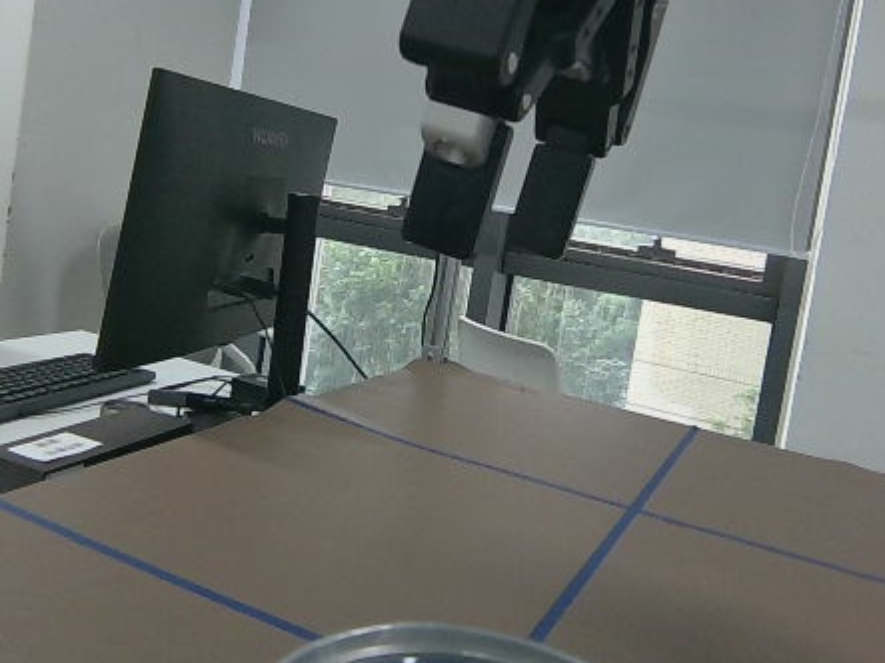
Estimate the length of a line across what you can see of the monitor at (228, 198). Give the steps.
Actual size ≈ 31.4 cm
Endpoints: (202, 347), (247, 92)
Size in pixels = √((247 − 202)² + (347 − 92)²) = 259 px
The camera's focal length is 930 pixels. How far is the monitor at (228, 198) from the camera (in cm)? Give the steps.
Distance = focal length × actual size / size in pixels = 930 × 31.4 / 259 = 112.7 cm
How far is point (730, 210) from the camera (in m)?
2.379
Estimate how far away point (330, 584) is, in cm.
63.0
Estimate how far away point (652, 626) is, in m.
0.645
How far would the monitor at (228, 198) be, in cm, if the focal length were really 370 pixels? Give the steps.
Distance = focal length × actual size / size in pixels = 370 × 31.4 / 259 = 44.9 cm
